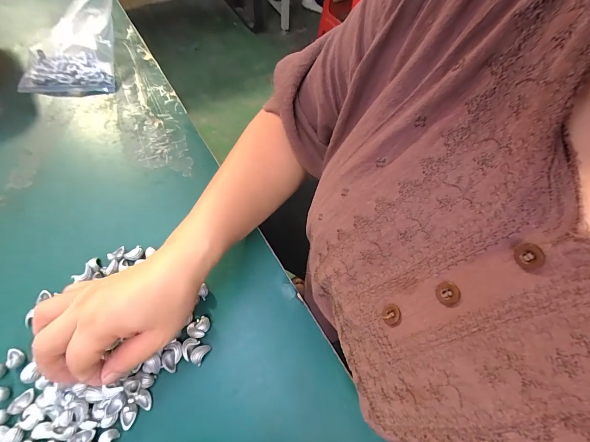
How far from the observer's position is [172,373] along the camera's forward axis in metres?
0.268

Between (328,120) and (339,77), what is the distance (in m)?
0.036

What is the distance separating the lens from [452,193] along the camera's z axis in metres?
0.166

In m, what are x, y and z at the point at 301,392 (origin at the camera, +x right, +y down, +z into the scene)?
(0.006, 0.167, 0.278)

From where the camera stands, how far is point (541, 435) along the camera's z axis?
4.93 inches

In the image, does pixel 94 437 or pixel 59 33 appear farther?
pixel 59 33

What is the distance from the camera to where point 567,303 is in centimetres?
12.9

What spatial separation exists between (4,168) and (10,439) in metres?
0.319

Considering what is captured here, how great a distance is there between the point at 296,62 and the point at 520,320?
0.266m

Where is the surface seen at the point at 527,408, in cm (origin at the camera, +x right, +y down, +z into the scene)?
(10.5, 8.5, 13.0)

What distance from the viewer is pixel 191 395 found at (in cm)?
26.2

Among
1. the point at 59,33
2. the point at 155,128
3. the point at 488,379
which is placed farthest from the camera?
the point at 59,33

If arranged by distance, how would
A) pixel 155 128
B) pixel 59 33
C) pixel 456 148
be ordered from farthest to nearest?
pixel 59 33, pixel 155 128, pixel 456 148

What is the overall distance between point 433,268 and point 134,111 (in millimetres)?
453

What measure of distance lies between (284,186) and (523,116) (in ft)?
0.683

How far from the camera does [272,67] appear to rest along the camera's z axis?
1785mm

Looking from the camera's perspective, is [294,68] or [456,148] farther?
[294,68]

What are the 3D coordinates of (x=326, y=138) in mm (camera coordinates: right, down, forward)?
(31, -80, 278)

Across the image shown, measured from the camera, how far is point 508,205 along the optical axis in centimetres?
14.4

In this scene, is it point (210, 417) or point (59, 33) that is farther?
point (59, 33)

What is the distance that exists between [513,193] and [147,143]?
0.419m

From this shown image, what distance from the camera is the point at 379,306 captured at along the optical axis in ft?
0.627

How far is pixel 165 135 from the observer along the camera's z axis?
0.408 metres
